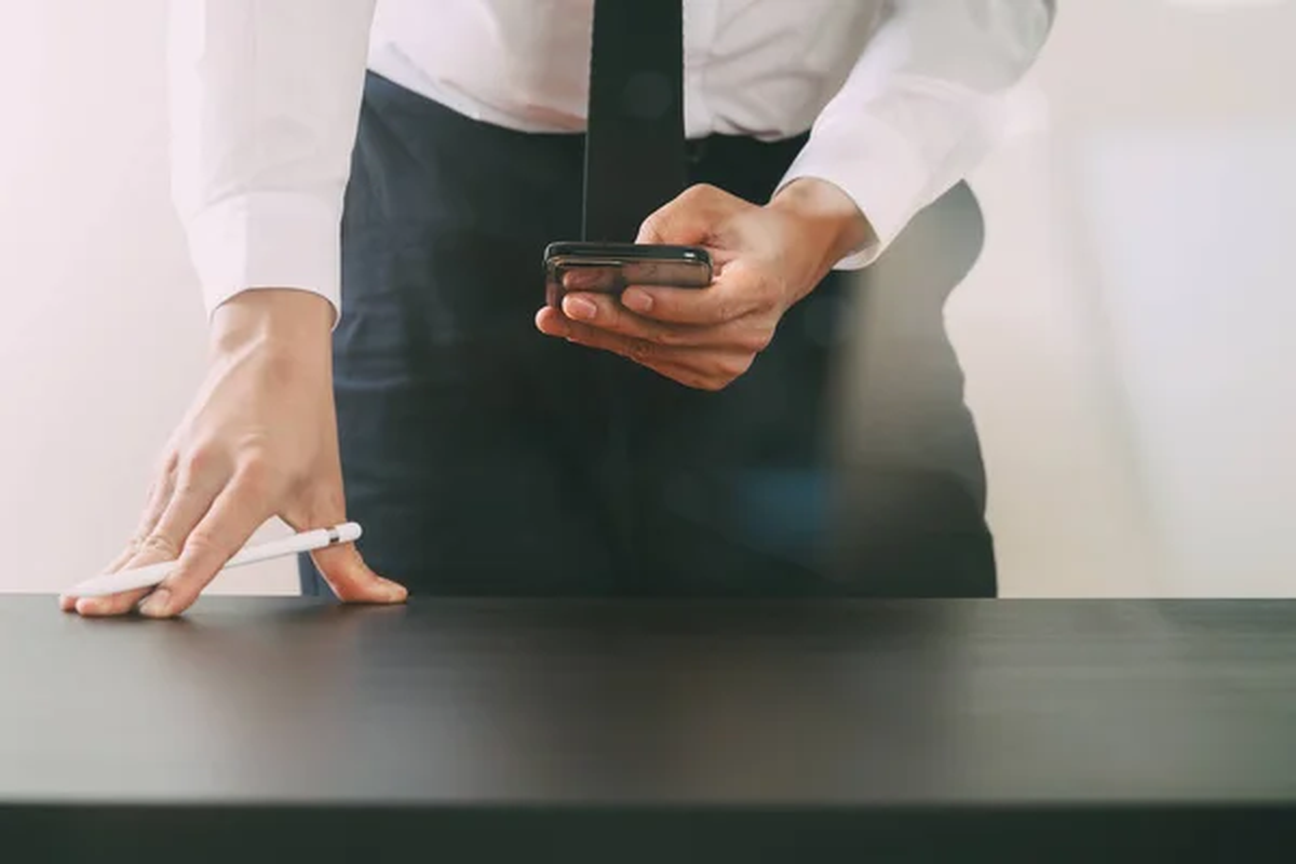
[request] What distance separates the white pen from the camera?
[reply] 1.03 metres
[request] How far is the dark trousers from where the picture was taken?
[reply] 1.32 metres
[request] What's the z-distance of the shirt cuff located at x=266, y=247 from the camera?
[reply] 1.12 metres
